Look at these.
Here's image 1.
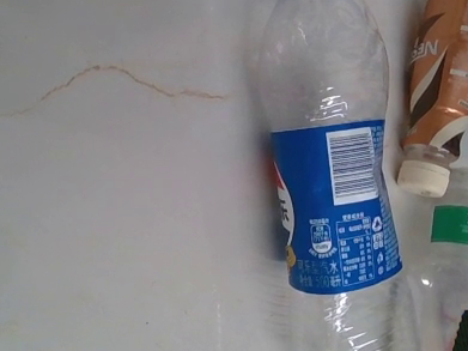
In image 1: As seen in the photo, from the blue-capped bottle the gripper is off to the left.
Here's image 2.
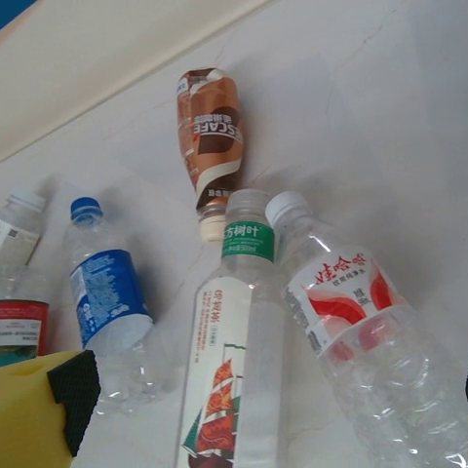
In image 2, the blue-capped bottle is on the left.
